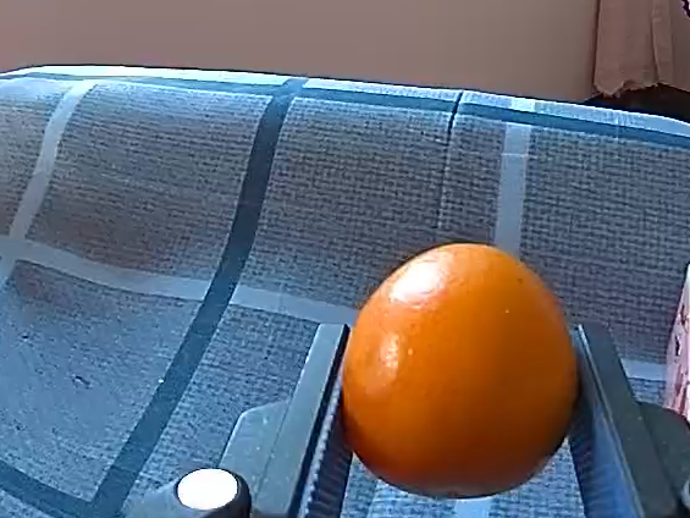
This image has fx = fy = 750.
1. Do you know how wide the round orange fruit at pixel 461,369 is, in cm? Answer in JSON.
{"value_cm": 3.2}
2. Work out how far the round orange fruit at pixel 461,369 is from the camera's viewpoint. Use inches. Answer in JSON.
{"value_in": 3.7}
